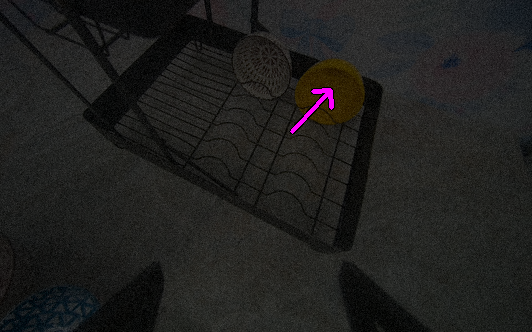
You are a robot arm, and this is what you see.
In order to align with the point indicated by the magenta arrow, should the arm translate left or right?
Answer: right
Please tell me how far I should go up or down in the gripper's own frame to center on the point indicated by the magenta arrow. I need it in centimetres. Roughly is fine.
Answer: 5 up
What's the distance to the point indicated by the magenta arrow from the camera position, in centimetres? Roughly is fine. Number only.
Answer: 33
